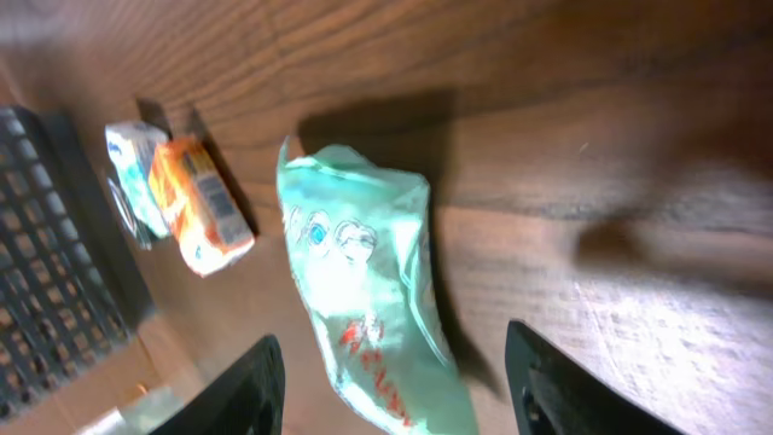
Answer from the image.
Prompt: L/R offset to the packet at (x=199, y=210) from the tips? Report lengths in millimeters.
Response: left by 101 mm

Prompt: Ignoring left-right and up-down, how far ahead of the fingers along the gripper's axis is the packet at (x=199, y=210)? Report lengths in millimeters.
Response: 124 mm

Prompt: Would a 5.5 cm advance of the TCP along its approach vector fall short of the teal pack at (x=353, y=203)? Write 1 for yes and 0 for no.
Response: 0

